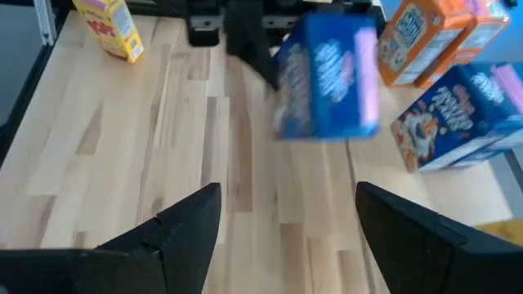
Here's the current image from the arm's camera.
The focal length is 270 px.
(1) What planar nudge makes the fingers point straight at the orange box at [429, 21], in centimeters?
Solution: Right 18.3 cm / up 8.6 cm.
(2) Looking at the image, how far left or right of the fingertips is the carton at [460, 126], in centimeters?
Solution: Right 18.0 cm.
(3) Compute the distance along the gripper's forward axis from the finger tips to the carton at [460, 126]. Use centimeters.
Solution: 15.5 cm.
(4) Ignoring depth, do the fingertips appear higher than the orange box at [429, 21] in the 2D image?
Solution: No.
